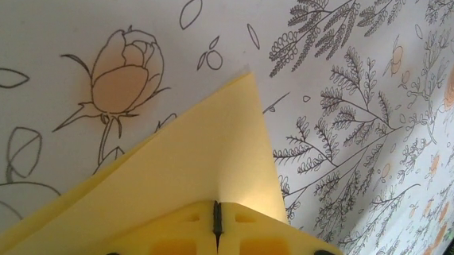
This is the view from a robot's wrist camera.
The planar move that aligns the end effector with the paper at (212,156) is 0.001 m left and 0.020 m up.
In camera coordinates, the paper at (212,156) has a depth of 0.088 m.
